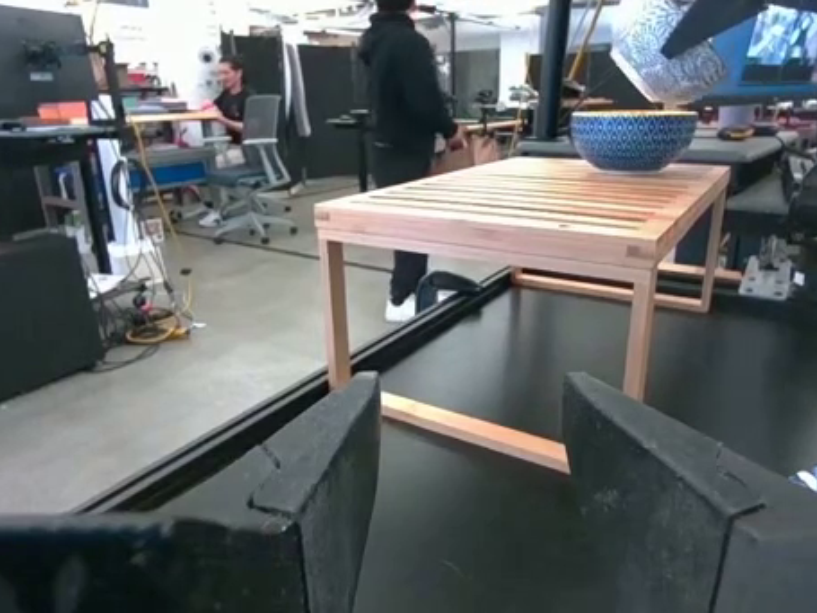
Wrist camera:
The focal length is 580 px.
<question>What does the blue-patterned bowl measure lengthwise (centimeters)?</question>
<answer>10.9 cm</answer>
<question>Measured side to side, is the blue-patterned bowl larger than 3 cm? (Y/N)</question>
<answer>Y</answer>
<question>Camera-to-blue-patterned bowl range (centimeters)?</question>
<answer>53.5 cm</answer>
